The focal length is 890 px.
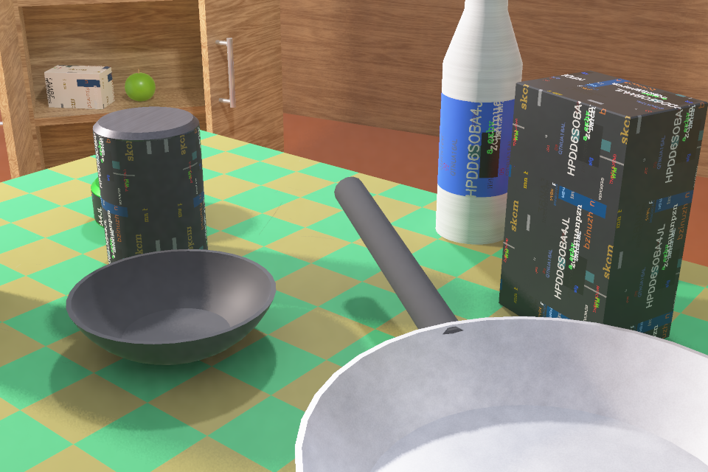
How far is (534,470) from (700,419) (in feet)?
0.301

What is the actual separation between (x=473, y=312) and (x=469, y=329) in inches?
4.21

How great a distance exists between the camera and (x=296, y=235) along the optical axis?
0.716m

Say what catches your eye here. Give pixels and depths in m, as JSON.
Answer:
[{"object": "can", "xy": [150, 181], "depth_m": 0.609}]

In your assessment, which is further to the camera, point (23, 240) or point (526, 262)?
point (23, 240)

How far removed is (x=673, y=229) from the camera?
1.742ft

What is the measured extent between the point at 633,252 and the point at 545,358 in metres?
0.085

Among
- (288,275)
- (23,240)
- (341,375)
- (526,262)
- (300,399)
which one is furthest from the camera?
(23,240)

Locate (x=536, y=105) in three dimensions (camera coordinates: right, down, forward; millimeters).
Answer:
(110, -79, 536)

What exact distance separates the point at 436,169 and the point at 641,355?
99.57 inches

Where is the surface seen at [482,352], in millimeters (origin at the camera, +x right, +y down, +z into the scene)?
(72, 65, 493)

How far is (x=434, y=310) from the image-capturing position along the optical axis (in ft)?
1.647

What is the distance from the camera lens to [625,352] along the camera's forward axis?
483mm

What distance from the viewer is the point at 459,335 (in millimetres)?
491

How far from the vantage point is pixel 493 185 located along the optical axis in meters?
0.683

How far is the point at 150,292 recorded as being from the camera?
59.5 centimetres

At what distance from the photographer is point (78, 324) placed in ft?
1.680

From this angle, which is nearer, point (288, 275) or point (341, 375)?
point (341, 375)
